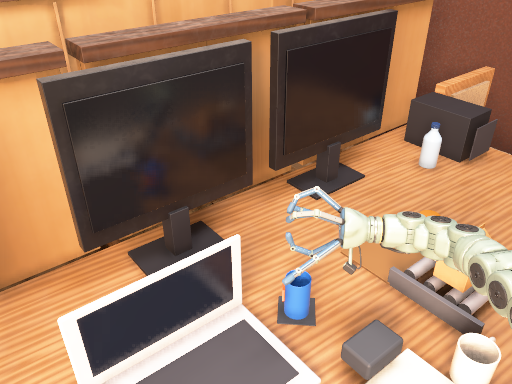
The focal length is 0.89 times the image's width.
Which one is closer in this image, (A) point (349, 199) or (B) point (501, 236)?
(B) point (501, 236)

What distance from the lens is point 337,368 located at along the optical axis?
3.378 feet

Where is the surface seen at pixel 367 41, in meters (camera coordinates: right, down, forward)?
(0.370, -0.499, 1.524)

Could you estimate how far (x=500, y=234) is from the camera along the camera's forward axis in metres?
1.449

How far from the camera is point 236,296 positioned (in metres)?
1.148

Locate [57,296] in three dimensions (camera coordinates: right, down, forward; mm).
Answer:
(-529, 278, 1225)

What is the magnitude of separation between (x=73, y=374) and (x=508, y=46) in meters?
2.439

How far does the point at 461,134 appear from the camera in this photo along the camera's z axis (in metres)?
1.809

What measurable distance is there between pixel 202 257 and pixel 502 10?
2.158m

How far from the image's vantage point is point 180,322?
3.458 ft

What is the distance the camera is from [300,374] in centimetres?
100.0

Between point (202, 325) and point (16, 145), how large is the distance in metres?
0.630

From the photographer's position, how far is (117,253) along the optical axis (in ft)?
4.517

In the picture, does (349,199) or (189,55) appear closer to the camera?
(189,55)

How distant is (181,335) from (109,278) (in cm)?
32.7

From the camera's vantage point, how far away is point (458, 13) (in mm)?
2491

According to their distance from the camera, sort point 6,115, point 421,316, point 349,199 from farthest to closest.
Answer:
point 349,199, point 421,316, point 6,115

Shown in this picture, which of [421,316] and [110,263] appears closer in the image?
[421,316]

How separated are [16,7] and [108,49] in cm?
69.1

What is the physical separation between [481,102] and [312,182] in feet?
3.918

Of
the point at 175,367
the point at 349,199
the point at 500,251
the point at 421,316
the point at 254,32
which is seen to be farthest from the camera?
the point at 349,199

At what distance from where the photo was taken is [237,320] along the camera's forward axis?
1132 millimetres

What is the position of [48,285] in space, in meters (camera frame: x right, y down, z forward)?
(-0.569, 0.256, 1.261)
